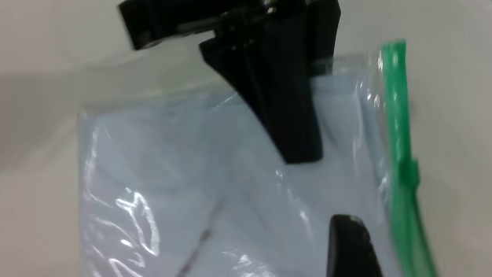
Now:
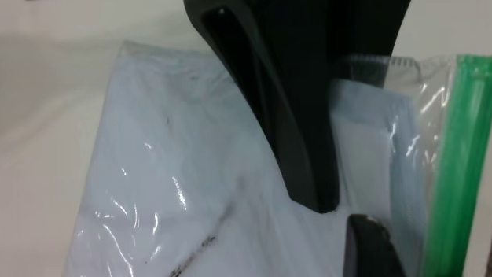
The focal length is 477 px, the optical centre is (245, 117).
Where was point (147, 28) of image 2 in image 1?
[141, 86]
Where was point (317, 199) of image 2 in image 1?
moved
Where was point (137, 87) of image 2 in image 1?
[137, 141]
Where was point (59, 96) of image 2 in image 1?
[68, 153]
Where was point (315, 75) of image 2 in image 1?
moved
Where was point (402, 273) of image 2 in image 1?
on the gripper
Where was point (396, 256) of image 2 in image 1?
on the gripper
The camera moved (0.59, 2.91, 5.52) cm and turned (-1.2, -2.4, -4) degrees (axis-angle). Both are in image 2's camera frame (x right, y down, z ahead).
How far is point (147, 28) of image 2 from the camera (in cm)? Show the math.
Match in image 1: (141, 86)
Lens distortion: small
Without the rotation = (141, 86) rotated by (1.2, 2.4, 4) degrees = (164, 70)
Shift in y = 70 − 28 = 42 px
Pixels from centre = 70 − 117 = -47 px
Depth = (focal length × move down − pixels from centre × move ahead) ÷ shift = (477 × 2.91 − (-47) × 5.52) ÷ 42 = (1388.07 − (-259.44)) ÷ 42 = 1647.51 ÷ 42 = 39.2 cm
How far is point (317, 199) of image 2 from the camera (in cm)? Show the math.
Match in image 1: it moved, so can't triangulate
Depth ≈ 13.4 cm
